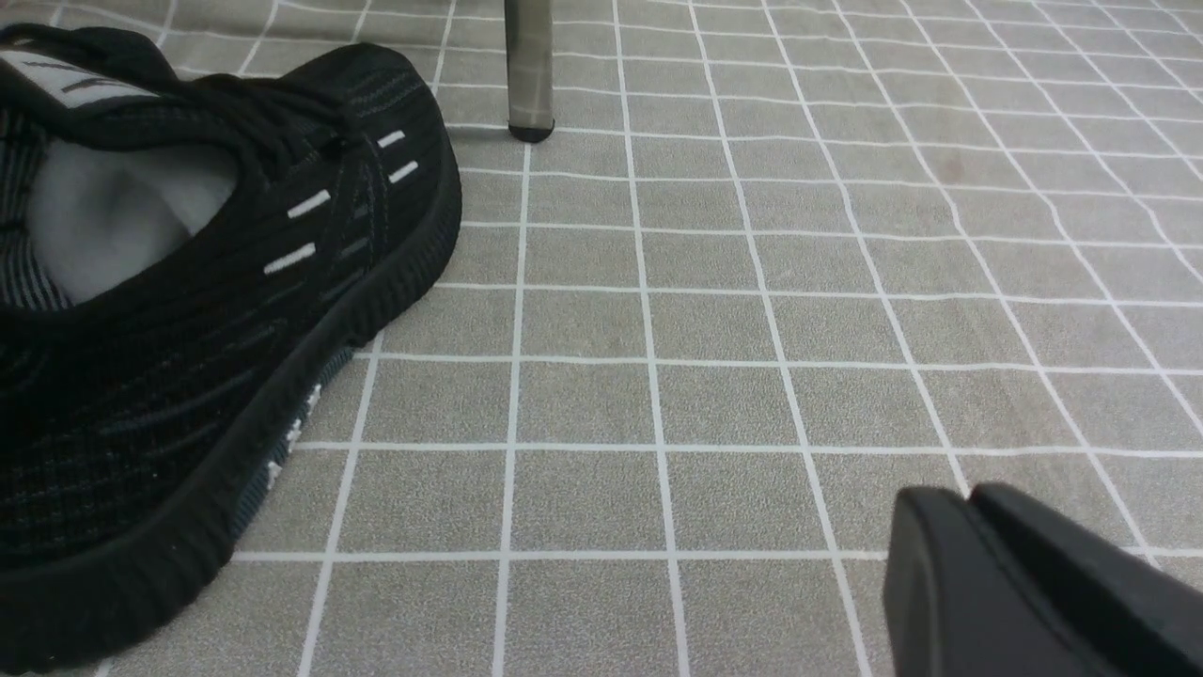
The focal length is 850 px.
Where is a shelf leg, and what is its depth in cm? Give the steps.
Pixel: (530, 65)
Endpoints: (507, 72), (552, 70)
Size in pixels = √((552 - 507)² + (72 - 70)²) = 45 px
Real size ≈ 2.0 cm
Depth = focal length · real size / size in pixels = 850 · 2.0 / 45 = 37.8 cm
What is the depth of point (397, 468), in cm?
25.4
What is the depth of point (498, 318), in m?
0.305
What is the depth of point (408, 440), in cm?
26.1
